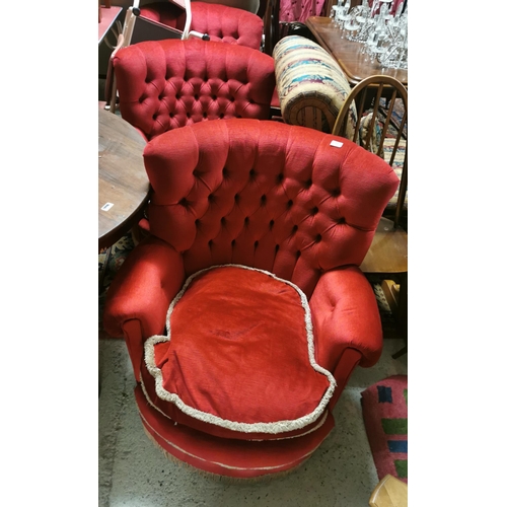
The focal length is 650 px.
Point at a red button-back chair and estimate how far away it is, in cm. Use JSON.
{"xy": [249, 289], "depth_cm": 184.4}
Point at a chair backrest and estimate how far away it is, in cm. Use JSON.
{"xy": [266, 198], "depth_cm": 182.9}
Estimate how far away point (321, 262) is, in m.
1.82
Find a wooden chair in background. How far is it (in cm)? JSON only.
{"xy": [395, 213], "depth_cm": 211.9}
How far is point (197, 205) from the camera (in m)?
1.76
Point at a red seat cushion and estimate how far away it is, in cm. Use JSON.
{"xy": [237, 358], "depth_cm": 163.6}
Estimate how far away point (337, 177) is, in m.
1.74
